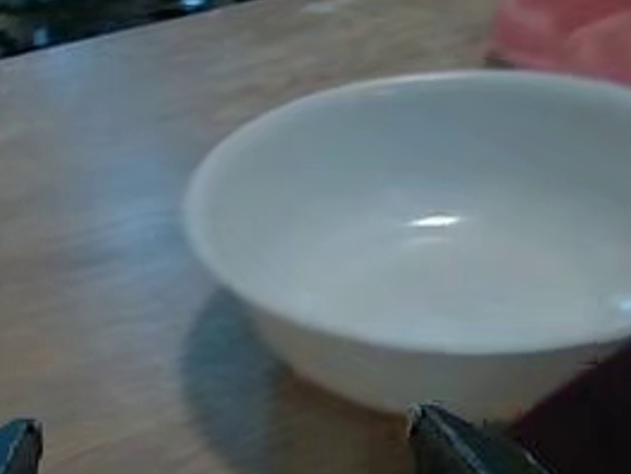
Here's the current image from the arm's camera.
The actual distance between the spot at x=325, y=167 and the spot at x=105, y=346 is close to 9 cm.
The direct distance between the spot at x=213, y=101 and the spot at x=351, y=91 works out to 14 cm.
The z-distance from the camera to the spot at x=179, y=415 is 27 cm.
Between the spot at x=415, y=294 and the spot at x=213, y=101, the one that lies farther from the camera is the spot at x=213, y=101.
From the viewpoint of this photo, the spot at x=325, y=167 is 32 cm away.
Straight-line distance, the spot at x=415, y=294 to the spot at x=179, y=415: 8 cm.
